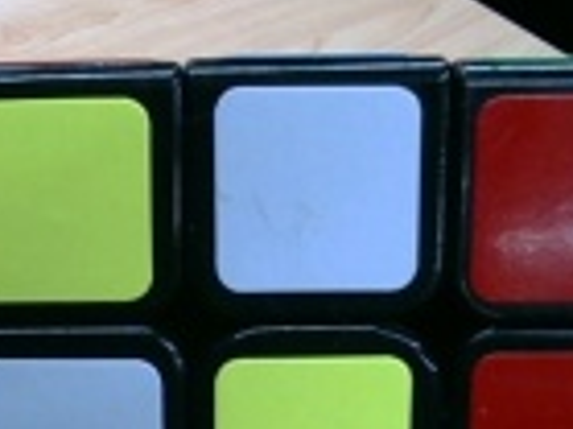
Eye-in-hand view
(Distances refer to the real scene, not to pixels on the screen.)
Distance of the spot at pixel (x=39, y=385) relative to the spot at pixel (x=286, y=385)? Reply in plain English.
approx 2.1cm
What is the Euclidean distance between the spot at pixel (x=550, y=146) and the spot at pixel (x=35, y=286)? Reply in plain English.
The distance is about 4.3cm.
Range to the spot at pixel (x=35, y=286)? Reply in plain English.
Roughly 7.2cm.
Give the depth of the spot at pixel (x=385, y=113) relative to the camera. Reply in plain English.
Depth: 7.3cm.
